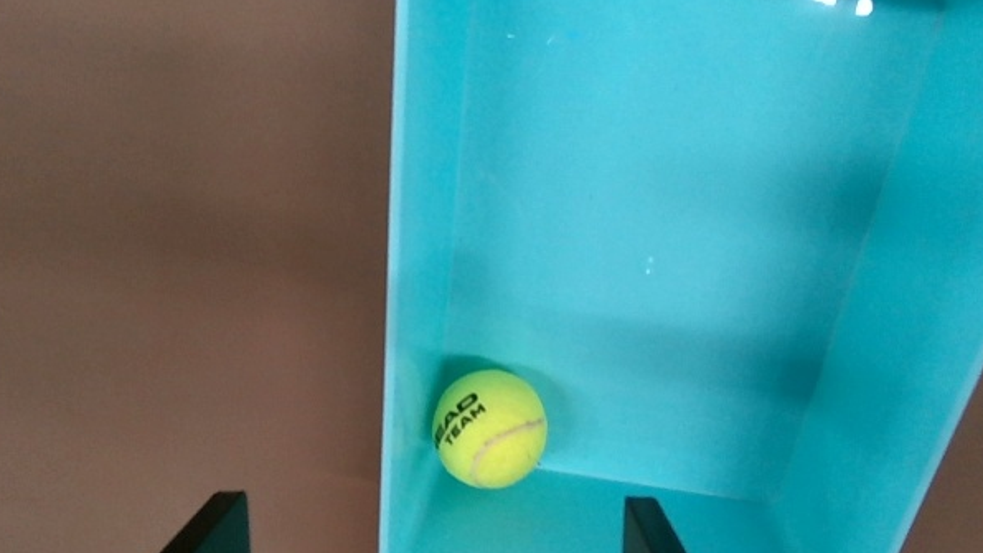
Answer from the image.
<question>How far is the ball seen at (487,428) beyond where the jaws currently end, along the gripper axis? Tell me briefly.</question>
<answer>7.0 inches forward.</answer>
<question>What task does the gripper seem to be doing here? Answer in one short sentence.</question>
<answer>It seems to be picking up or placing an object in an open container.</answer>
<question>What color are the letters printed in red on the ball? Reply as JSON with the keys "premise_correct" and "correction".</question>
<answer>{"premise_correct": false, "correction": "The letters on the ball are black, not red."}</answer>
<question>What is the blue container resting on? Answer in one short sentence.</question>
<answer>The blue container is on a brown surface.</answer>
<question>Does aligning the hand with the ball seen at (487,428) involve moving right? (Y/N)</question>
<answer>Y</answer>
